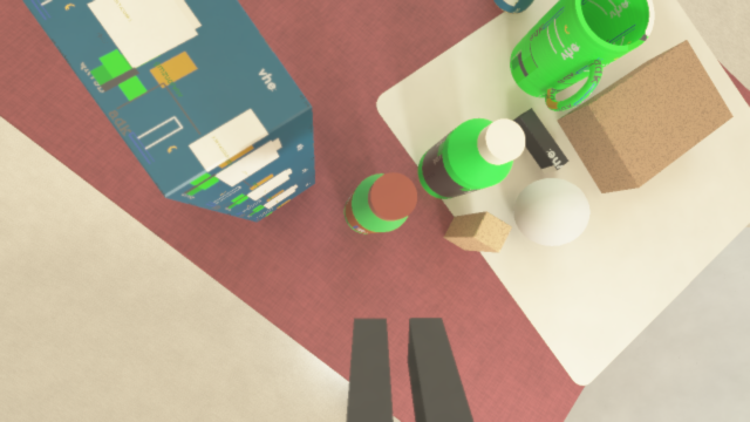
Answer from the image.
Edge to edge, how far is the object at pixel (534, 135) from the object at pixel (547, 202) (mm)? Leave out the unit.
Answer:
17
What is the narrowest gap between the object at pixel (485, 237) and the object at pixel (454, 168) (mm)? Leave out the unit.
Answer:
19
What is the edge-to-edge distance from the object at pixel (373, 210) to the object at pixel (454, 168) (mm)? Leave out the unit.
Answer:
43
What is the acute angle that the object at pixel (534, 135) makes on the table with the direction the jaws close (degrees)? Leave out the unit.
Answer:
53
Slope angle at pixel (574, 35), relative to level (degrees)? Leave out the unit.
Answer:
90
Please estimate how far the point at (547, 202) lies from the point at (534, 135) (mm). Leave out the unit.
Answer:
84
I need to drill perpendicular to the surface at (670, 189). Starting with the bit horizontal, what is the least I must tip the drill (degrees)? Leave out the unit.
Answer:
90
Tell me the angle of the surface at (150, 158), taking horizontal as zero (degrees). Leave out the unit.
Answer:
0
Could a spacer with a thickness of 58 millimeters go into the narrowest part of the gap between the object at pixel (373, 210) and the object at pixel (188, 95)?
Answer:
No
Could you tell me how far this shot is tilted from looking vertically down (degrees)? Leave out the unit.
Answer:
11
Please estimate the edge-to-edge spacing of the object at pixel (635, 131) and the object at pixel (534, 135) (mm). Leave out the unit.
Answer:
30
